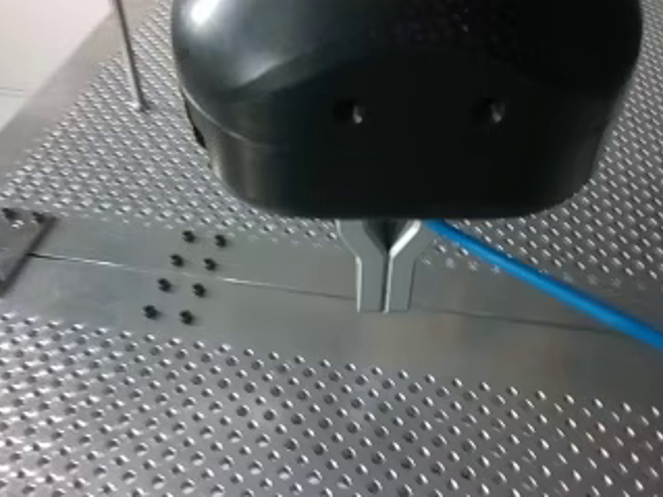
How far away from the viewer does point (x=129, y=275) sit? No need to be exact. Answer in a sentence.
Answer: The z-distance from the camera to point (x=129, y=275) is 54 cm.
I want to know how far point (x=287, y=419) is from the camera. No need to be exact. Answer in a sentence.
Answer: The z-distance from the camera to point (x=287, y=419) is 44 cm.
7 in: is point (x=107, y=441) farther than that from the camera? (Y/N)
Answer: Y.
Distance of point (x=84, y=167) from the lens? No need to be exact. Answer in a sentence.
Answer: Point (x=84, y=167) sits 65 cm from the camera.
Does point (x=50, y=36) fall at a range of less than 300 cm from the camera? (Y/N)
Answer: Y.
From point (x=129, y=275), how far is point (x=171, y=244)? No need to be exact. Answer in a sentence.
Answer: distance from point (x=129, y=275) to point (x=171, y=244) is roughly 5 cm
